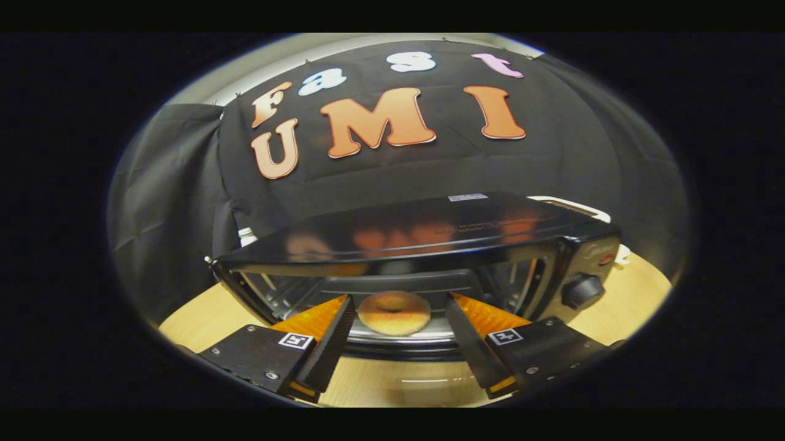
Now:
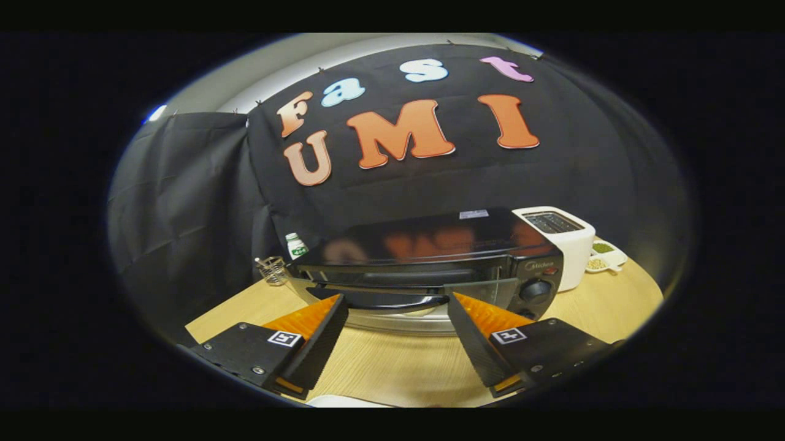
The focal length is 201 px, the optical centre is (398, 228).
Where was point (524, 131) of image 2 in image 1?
[510, 122]
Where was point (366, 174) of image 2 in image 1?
[335, 165]
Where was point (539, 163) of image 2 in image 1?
[525, 155]
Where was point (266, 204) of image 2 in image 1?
[228, 200]
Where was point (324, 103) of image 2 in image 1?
[301, 92]
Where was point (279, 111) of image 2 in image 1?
[255, 102]
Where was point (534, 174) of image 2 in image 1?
[519, 167]
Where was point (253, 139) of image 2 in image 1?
[224, 130]
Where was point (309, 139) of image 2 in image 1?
[278, 128]
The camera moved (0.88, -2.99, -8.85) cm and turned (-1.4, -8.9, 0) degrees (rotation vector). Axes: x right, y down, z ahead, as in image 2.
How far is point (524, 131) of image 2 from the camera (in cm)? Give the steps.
Match in image 1: (510, 122)
Lens distortion: too large to triangulate
Depth ≈ 53.2 cm
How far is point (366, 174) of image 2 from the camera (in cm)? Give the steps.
Match in image 1: (335, 165)
Lens distortion: too large to triangulate
Depth ≈ 77.3 cm
